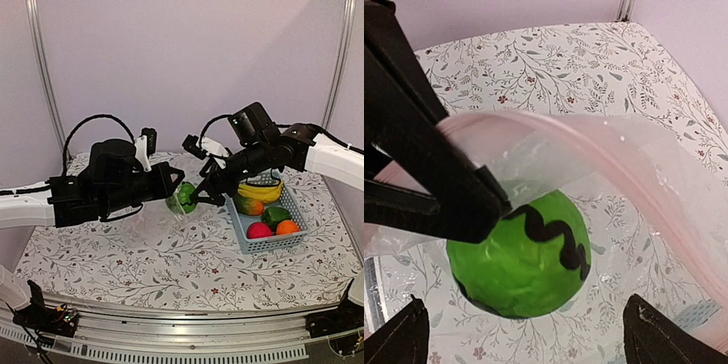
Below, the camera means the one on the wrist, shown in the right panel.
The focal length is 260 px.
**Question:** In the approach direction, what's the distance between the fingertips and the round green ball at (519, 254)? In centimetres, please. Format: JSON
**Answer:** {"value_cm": 2.7}

